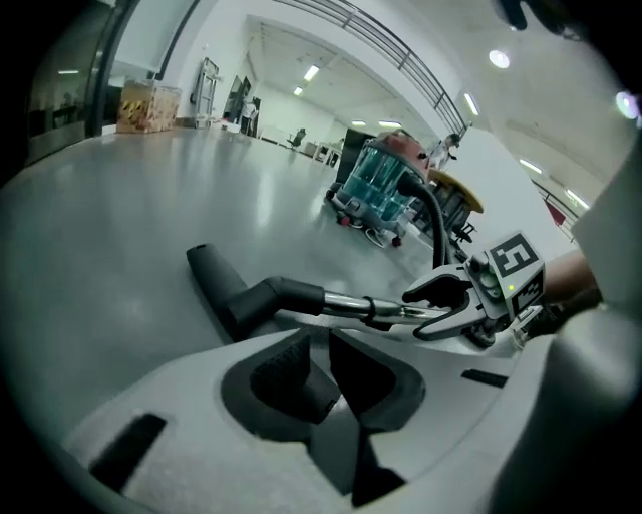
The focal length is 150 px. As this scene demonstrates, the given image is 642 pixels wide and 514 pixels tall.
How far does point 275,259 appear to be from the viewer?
0.294 metres

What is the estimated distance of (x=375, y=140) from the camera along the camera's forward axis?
1.655 ft

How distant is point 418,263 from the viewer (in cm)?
66.7

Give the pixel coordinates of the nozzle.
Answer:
[217,285]

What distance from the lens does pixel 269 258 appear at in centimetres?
28.9

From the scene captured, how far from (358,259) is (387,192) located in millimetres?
315

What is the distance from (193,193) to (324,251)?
40.7cm

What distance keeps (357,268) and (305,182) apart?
742 mm

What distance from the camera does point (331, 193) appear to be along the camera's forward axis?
78.6 centimetres

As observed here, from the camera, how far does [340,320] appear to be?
0.818 feet

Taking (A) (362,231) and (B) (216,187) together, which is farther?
(A) (362,231)

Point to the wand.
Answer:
[351,300]

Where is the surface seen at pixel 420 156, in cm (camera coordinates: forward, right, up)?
(45.1, 37.7, 37.7)

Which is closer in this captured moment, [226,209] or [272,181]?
[226,209]

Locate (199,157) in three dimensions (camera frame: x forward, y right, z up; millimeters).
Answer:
(569, -626, 505)

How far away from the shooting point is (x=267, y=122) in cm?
581.0

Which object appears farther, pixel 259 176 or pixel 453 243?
pixel 453 243

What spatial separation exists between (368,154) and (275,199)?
411mm

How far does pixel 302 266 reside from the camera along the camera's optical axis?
0.311 m
